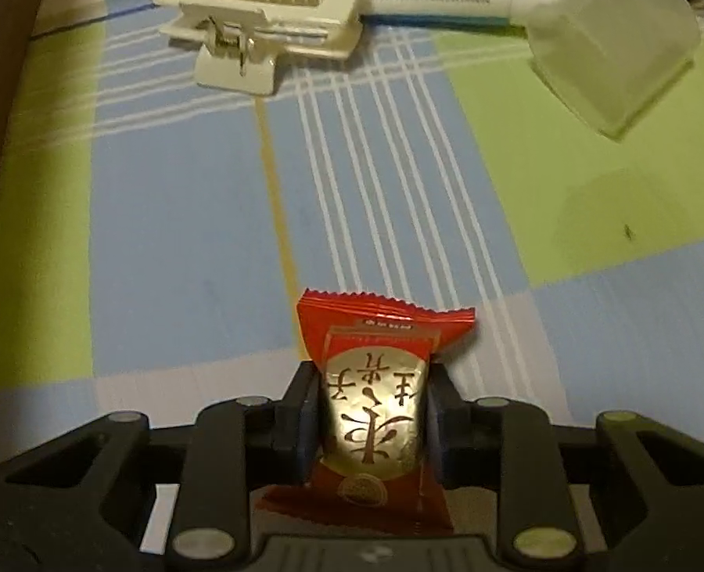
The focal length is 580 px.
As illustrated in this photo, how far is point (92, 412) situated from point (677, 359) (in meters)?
0.192

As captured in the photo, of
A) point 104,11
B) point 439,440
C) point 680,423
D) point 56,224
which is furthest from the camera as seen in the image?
point 104,11

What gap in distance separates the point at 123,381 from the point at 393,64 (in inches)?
6.10

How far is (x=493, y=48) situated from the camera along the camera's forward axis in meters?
0.222

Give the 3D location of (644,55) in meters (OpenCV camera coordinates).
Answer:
(0.111, -0.086, 0.189)

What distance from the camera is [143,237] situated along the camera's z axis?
19.5 cm

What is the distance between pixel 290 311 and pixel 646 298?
12.0 centimetres

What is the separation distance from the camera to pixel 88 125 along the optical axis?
0.212 m

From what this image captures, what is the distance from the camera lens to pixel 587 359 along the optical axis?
0.175 meters

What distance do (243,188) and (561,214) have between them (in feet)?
0.369

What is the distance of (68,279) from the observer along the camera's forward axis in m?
0.189

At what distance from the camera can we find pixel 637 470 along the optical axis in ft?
0.242

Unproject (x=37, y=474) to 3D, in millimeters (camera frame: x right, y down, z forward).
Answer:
(-48, 30, 77)

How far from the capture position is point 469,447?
99 mm

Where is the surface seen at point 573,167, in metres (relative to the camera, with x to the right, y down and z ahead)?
(0.082, -0.043, 0.201)

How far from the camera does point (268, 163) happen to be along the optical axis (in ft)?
0.672

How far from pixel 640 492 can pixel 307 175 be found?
0.160 meters

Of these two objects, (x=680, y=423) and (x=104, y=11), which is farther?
(x=104, y=11)

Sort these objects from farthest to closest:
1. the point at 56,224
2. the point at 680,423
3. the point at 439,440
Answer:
the point at 56,224
the point at 680,423
the point at 439,440

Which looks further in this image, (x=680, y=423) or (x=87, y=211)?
(x=87, y=211)

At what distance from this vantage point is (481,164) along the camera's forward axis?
0.667 ft

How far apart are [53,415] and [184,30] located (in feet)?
0.518
